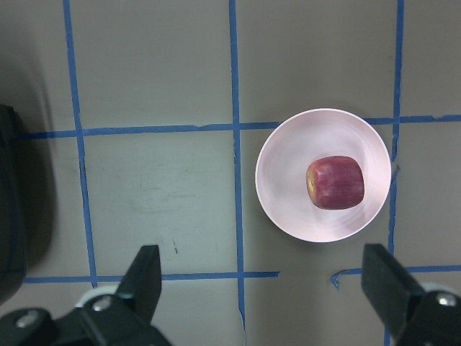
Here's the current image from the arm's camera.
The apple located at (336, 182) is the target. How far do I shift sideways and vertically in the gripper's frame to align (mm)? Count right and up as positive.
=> [111, -32]
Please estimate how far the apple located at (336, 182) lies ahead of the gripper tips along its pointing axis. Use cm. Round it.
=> 28
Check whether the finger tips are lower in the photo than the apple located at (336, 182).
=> yes
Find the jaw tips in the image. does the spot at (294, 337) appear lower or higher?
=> lower
